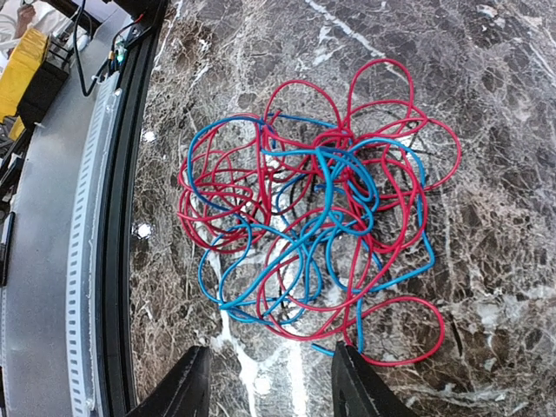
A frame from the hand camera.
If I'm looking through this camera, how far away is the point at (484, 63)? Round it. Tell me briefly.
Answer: Looks like 0.14 m.
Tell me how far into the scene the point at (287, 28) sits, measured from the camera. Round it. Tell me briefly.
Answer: Somewhere near 0.22 m.
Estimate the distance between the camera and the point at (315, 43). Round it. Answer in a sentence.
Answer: That's 0.20 m.
